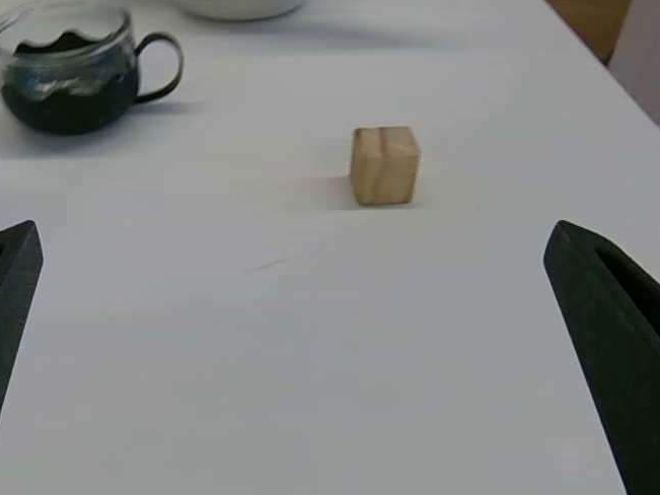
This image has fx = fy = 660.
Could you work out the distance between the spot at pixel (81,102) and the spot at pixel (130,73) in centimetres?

Straight line: 3.3 centimeters.

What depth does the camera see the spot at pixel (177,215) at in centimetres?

Approximately 29.6 centimeters.

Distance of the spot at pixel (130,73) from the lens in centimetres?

Around 33.9 centimeters.

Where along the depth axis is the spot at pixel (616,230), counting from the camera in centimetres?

The camera is 30.8 centimeters from the spot at pixel (616,230).

